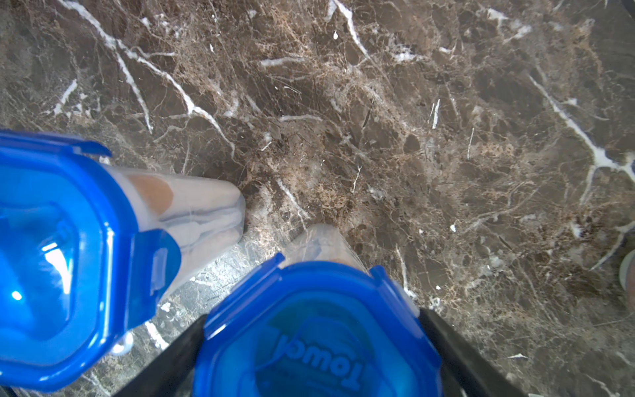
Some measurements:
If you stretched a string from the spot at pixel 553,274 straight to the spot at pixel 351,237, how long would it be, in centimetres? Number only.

19.9

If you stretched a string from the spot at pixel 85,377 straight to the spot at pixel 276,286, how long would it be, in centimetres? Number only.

31.7

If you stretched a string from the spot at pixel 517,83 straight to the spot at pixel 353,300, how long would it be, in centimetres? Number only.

25.9

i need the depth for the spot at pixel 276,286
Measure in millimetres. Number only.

76

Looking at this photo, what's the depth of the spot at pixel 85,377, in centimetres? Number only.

23.4

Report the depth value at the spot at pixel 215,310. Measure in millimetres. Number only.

83

